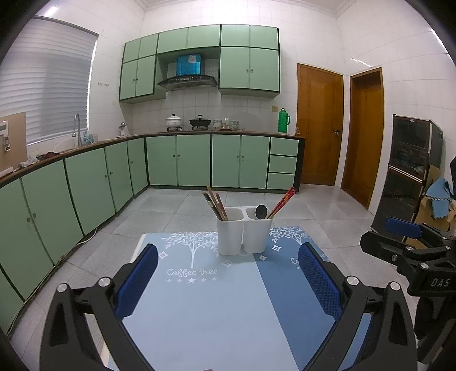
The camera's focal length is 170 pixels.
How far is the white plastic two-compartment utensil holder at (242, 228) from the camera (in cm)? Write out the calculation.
Real size ≈ 13.8 cm
Edge pixels: (217, 231), (269, 229)
Size in the image = √((269 - 217)² + (231 - 229)²) = 52 px
Depth = focal length · real size / size in the image = 170 · 13.8 / 52 = 45.1 cm
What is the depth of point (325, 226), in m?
1.524
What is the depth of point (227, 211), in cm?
48.5
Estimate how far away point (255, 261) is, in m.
0.454
